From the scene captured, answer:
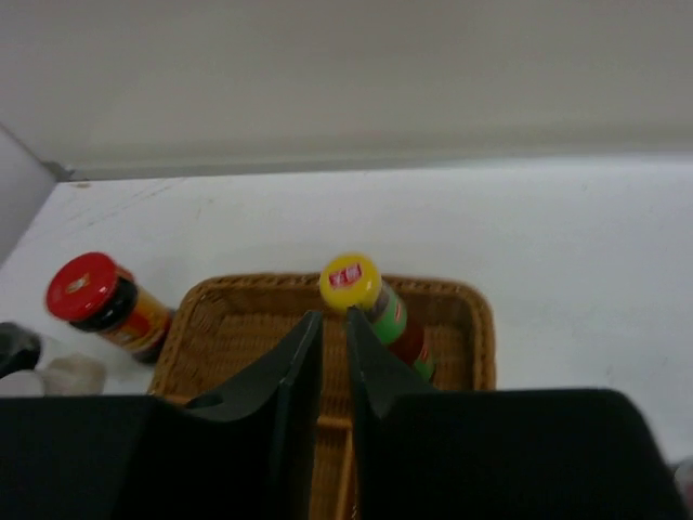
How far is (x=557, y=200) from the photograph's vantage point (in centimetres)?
45.8

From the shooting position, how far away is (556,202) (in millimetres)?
457

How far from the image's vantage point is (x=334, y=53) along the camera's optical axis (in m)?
0.441

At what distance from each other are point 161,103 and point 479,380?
1.671ft

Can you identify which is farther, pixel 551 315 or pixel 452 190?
pixel 452 190

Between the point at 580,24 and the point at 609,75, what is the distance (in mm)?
68

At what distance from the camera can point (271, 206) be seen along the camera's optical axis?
54.7 cm

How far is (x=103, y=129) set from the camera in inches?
24.56

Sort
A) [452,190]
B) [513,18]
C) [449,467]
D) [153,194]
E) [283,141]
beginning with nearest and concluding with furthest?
[449,467], [513,18], [452,190], [283,141], [153,194]

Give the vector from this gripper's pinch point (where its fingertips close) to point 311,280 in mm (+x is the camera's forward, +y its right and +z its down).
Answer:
(253, -30, -4)

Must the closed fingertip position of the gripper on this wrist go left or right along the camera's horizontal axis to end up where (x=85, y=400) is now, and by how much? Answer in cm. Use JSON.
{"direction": "left", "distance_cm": 1.6}

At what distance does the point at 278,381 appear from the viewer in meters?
0.084

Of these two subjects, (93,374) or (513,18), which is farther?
(93,374)

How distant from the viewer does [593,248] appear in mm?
420

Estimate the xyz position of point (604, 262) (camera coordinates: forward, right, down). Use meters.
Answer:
(0.409, 0.248, -0.001)

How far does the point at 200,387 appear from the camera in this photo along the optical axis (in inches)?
16.63

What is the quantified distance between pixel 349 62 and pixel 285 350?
0.417m

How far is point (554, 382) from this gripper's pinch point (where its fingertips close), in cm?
29.2

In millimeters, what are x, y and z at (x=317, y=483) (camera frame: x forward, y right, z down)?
(352, -25, 183)

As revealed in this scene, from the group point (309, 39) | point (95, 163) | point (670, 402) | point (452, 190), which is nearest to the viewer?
point (670, 402)

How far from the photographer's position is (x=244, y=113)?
0.541m

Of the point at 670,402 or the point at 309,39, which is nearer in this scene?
the point at 670,402

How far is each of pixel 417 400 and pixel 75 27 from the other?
60.0 cm

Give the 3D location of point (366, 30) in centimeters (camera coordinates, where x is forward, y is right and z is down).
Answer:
(41.2, 1.8, -22.7)

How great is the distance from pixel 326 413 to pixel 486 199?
0.941 ft

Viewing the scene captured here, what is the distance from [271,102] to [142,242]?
0.824 ft

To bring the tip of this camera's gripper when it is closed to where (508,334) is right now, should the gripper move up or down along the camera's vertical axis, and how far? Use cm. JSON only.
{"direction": "down", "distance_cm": 4.6}
